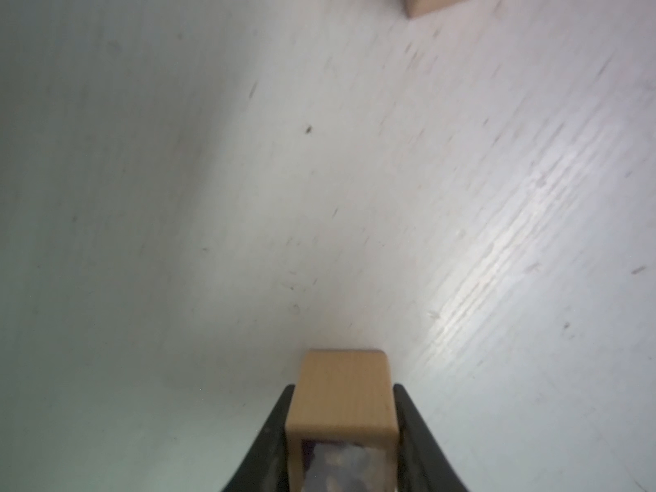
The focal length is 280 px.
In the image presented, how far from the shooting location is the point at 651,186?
7.0 cm

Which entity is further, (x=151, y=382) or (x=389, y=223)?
(x=151, y=382)

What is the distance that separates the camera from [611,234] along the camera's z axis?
0.244ft

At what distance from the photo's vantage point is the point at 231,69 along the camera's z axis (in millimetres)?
78

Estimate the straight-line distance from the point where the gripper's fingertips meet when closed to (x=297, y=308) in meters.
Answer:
0.034

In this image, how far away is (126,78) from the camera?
3.26 inches

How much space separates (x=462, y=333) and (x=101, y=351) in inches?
5.28

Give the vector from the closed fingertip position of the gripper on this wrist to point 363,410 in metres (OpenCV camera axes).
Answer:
(0.003, -0.007, -0.020)

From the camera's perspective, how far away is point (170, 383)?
11.3 centimetres

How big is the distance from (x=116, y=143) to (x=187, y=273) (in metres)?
0.043

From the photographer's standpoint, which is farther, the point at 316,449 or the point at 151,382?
the point at 151,382

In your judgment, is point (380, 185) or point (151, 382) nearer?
point (380, 185)

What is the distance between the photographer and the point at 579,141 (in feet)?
0.227

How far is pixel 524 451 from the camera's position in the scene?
0.099m

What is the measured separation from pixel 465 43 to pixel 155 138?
9.1 centimetres

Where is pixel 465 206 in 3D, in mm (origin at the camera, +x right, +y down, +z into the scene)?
(40, -11, 78)

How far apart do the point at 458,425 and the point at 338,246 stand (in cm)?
7.8

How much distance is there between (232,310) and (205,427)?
2.11 inches

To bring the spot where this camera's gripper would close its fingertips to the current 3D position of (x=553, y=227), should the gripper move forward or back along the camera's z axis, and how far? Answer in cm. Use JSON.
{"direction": "back", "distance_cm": 2.0}

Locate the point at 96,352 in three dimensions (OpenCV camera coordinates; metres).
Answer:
(-0.088, 0.038, 0.113)

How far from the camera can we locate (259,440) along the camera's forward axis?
0.236 ft

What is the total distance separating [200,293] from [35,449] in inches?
4.56

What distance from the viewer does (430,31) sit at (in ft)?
0.221

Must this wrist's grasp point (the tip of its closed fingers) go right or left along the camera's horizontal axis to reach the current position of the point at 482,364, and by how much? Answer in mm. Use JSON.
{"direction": "right", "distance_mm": 47}

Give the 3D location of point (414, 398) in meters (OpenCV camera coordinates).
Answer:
(0.032, 0.052, 0.100)
